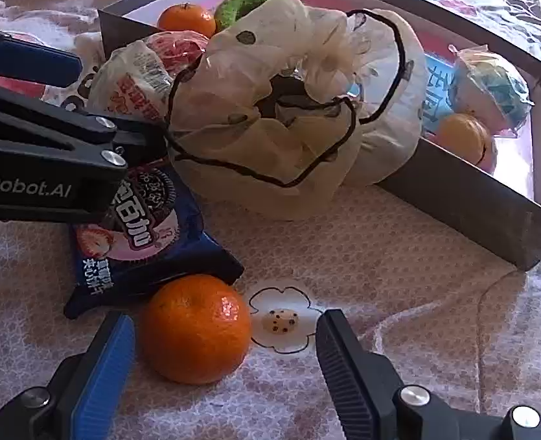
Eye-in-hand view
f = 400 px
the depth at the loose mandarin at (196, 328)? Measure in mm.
123
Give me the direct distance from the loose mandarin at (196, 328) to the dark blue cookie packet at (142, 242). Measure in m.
0.038
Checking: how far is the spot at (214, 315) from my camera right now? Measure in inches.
5.0
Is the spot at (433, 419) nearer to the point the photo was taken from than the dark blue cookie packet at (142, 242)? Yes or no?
yes
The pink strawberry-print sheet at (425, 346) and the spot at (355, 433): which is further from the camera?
pink strawberry-print sheet at (425, 346)
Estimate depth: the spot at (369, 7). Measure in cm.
33.2
